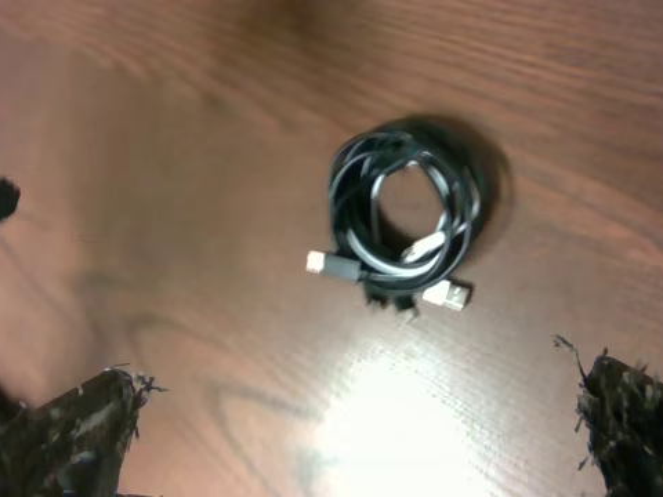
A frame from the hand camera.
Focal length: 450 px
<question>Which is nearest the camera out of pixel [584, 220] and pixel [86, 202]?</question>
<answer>Pixel [584, 220].</answer>
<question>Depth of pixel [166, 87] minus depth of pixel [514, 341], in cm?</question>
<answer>15.3 cm.</answer>
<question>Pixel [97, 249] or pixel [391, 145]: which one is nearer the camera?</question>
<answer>Pixel [391, 145].</answer>
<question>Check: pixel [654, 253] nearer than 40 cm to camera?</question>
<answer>Yep.</answer>
